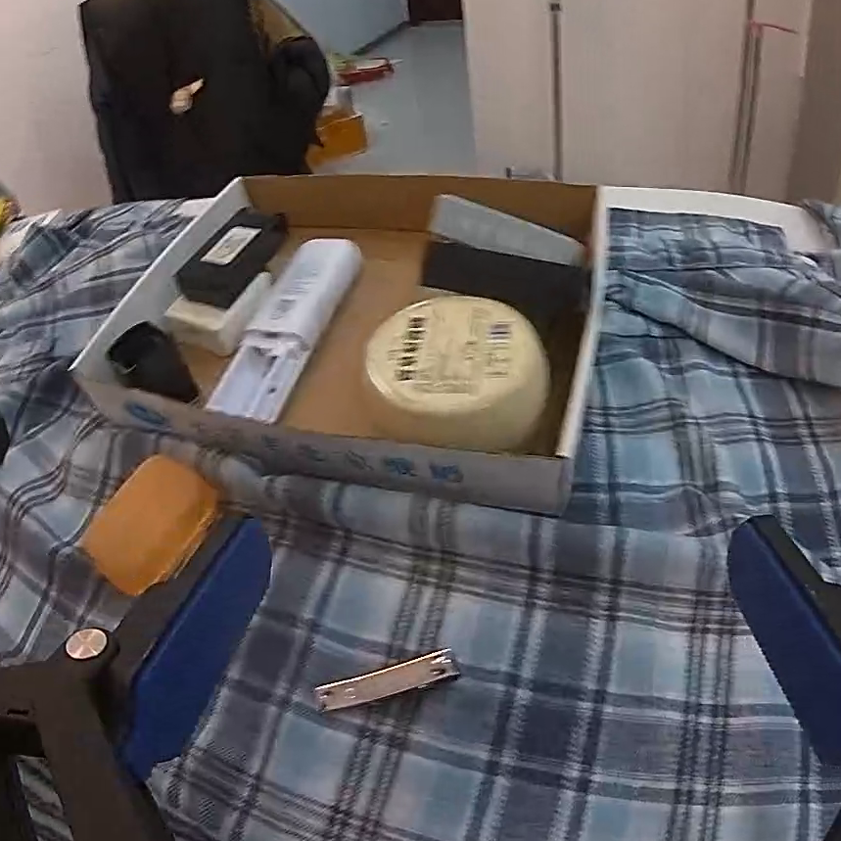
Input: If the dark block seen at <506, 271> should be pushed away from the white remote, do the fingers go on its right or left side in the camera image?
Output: left
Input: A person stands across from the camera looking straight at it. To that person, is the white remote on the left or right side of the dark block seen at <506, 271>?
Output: right
